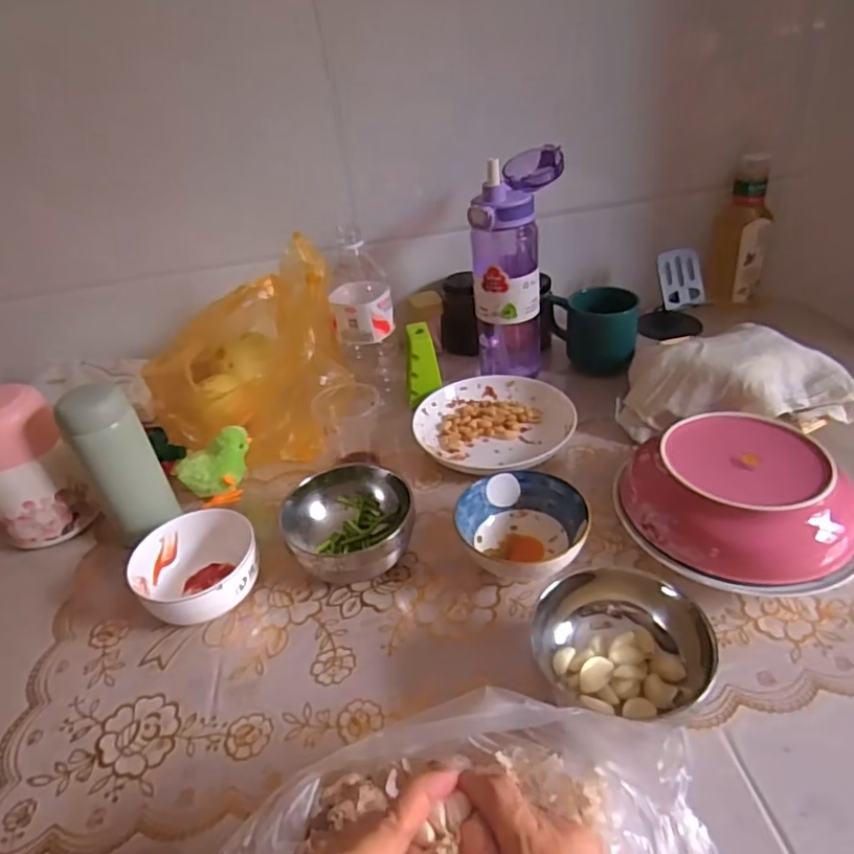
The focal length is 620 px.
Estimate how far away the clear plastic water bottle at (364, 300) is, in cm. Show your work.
Endpoints: (352, 223), (372, 384)
True size: about 18.6 cm
Apparent size = sqrt((372 - 352)^2 + (384 - 223)^2) = 162 px
Distance from the camera = focal length * true size / apparent size = 620 * 18.6 / 162 = 71.2 cm
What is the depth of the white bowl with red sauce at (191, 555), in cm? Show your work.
Endpoints: (126, 567), (258, 567)
True size: about 11.7 cm
Apparent size = 258 - 126 = 132 px
Distance from the camera = focal length * true size / apparent size = 620 * 11.7 / 132 = 55.0 cm
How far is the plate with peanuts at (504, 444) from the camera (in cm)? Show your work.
Endpoints: (412, 434), (576, 409)
True size: about 18.9 cm
Apparent size = sqrt((576 - 412)^2 + (434 - 409)^2) = 166 px
Distance from the camera = focal length * true size / apparent size = 620 * 18.9 / 166 = 70.6 cm
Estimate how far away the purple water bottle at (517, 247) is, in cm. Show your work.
Endpoints: (525, 150), (497, 375)
True size: about 27.4 cm
Apparent size = sqrt((525 - 497)^2 + (375 - 150)^2) = 227 px
Distance from the camera = focal length * true size / apparent size = 620 * 27.4 / 227 = 74.8 cm
